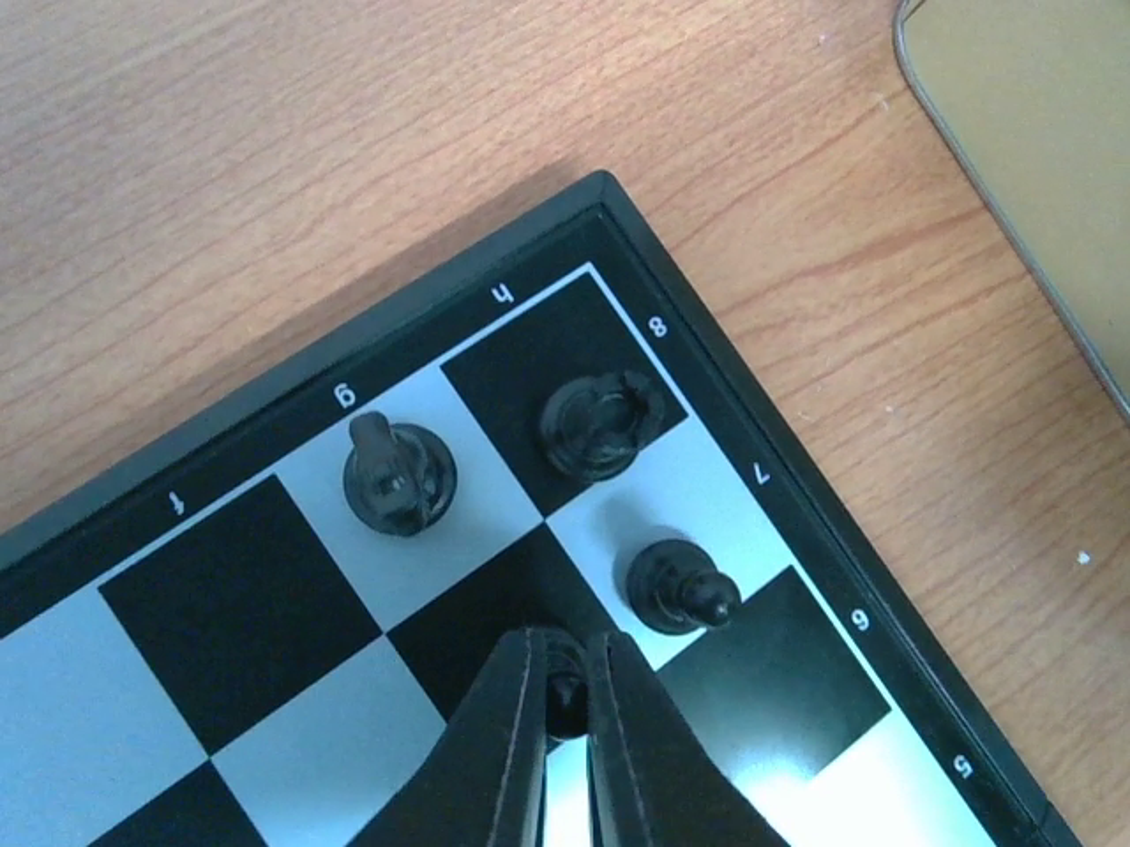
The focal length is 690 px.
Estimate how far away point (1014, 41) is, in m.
0.13
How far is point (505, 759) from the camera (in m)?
0.06
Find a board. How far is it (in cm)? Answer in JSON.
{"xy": [237, 662], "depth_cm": 10.7}
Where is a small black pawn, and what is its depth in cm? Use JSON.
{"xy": [680, 595], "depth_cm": 10.2}
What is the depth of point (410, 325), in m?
0.12
